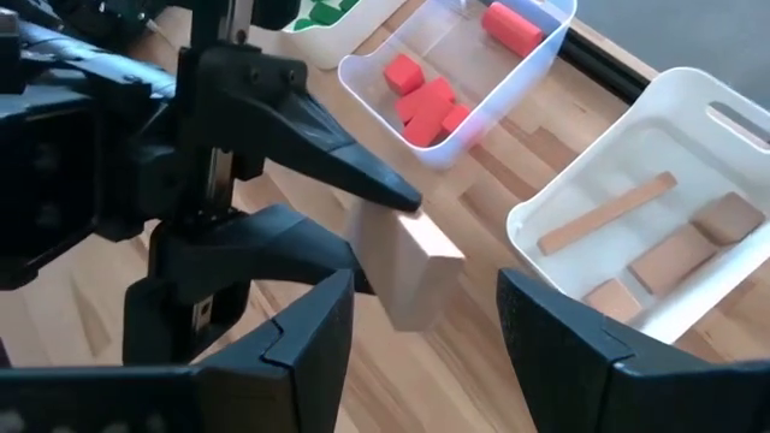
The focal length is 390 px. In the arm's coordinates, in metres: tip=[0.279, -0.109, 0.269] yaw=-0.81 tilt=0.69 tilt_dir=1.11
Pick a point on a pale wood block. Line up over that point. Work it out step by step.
Pale wood block: pixel (728, 218)
Going straight down, the gripper lands at: (484, 316)
Offset right in the image ~ 0.200 m
Offset up in the image ~ 0.076 m
Image right, in the arm's axes = (cos(yaw), sin(yaw)) = (cos(-0.81), sin(-0.81)) = (0.689, -0.724)
Image up, in the arm's axes = (-sin(yaw), cos(yaw)) = (0.724, 0.689)
Move = offset right * image right + offset up * image up = 0.200 * (0.689, -0.724) + 0.076 * (0.724, 0.689) = (0.193, -0.092) m
New position = tip + move = (0.279, -0.109) + (0.193, -0.092) = (0.472, -0.201) m
Distance to move = sqrt(0.193**2 + (-0.092)**2) = 0.214 m
Lined up to begin with (within 0.02 m)? 0.214 >= 0.02, so no
